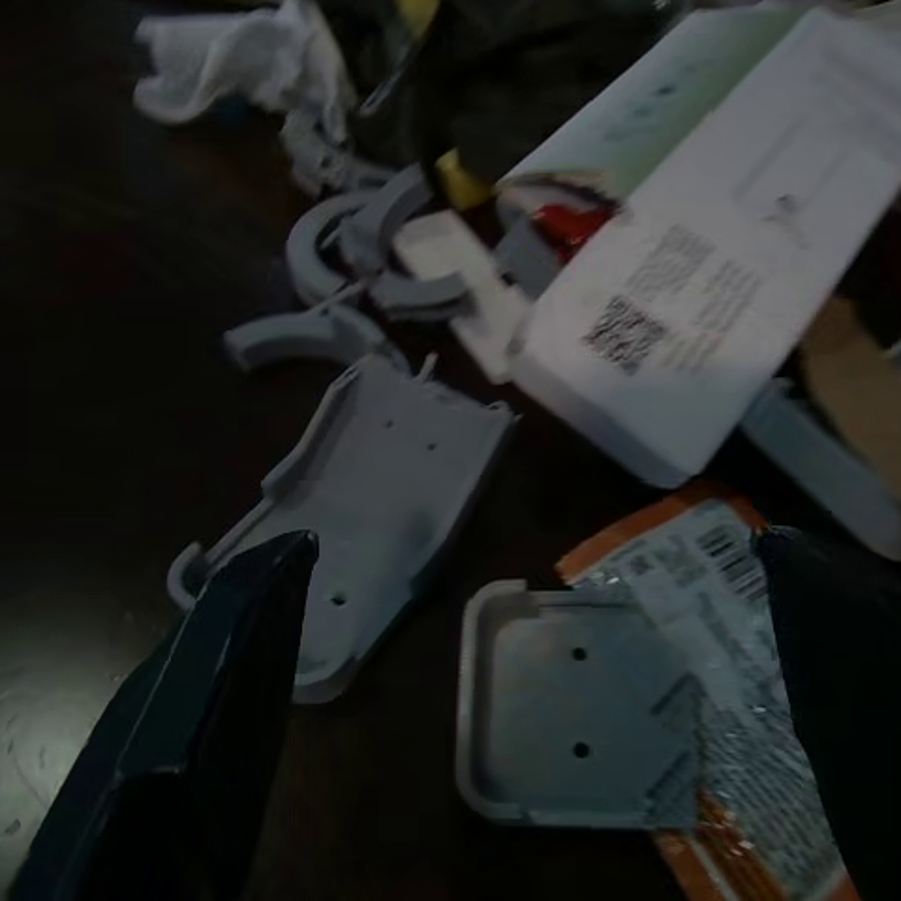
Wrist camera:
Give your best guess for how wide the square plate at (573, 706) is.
Approximately 4.8cm
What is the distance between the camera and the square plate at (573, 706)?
Approximately 14.9cm
